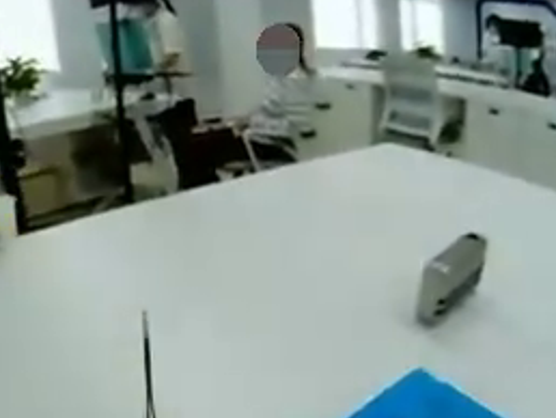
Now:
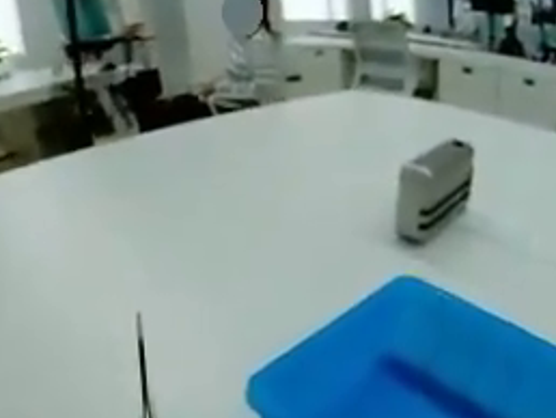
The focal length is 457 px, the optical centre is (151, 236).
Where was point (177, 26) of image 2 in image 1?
[212, 53]
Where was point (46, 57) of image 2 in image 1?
[84, 79]
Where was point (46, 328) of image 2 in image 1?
[137, 390]
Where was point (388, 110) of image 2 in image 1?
[414, 172]
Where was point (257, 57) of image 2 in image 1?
[291, 94]
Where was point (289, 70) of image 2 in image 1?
[320, 98]
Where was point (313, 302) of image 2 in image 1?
[348, 377]
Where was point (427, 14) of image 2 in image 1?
[456, 44]
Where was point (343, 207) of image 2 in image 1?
[375, 286]
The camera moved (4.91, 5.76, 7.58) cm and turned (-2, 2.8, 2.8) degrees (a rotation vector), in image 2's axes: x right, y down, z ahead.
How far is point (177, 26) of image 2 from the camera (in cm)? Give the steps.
Same point in image 1: (212, 53)
Lens distortion: too large to triangulate
Estimated depth ≈ 455.3 cm
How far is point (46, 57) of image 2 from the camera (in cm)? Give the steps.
Same point in image 1: (84, 79)
Lens distortion: too large to triangulate
Estimated depth ≈ 414.6 cm
